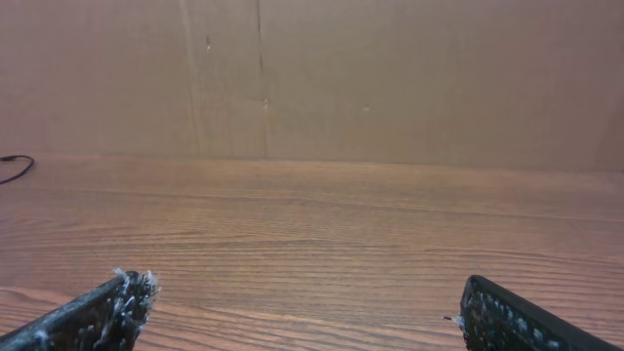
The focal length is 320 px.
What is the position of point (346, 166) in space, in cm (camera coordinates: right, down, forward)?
(7.3, -1.6, 61.9)

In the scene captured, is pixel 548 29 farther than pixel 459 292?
Yes

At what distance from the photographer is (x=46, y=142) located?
710 millimetres

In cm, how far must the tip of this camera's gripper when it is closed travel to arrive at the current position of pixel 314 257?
29.4

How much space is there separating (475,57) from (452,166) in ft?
0.653

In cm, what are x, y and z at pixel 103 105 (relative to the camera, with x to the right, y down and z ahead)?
(-42.8, -14.3, 65.4)

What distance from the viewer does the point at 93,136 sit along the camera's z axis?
687 millimetres

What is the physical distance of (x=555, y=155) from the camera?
58.0cm

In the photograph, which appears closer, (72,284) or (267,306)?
(267,306)

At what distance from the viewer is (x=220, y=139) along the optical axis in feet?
2.143

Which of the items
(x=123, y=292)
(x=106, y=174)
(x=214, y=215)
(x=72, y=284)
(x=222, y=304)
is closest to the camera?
(x=123, y=292)

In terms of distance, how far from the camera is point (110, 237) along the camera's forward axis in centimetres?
42.3

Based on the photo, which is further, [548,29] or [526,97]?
[526,97]

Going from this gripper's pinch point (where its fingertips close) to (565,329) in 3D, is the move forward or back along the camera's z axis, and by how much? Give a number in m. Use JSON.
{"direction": "back", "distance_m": 0.031}

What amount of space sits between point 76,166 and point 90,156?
1.91 inches

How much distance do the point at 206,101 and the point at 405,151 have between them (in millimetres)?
402

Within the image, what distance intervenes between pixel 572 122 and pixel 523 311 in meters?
0.647

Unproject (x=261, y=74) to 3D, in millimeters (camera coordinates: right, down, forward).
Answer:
(-88, -185, 587)

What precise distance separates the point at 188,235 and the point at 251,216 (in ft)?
0.291

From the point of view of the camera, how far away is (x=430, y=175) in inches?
22.68

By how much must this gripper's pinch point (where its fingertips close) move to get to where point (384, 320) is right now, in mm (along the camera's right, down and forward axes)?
(72, 104, 205)

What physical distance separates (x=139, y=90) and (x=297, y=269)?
1.658 feet

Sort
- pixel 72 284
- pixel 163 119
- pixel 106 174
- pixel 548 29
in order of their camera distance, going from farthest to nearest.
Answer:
pixel 163 119 → pixel 106 174 → pixel 548 29 → pixel 72 284

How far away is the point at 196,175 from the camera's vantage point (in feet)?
1.936

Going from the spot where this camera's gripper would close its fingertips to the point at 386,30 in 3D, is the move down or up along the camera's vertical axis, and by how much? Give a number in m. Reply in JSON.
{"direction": "up", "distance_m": 0.277}

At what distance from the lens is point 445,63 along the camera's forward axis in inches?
21.24

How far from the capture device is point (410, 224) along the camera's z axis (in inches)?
17.26
